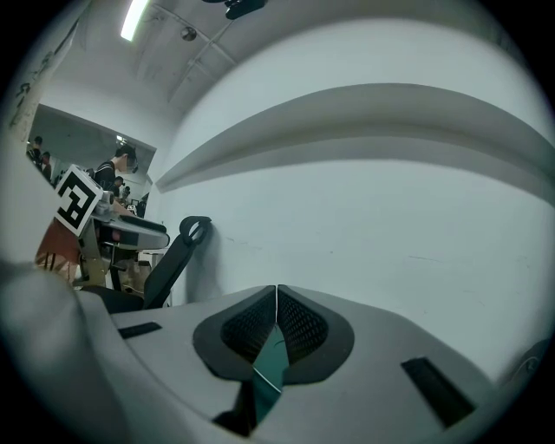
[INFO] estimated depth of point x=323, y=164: 42.1 cm
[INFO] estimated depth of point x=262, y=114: 41.3 cm
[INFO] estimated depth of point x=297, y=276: 40.6 cm
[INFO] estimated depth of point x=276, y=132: 50.4 cm
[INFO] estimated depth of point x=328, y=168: 40.9 cm
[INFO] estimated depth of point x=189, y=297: 77.1 cm
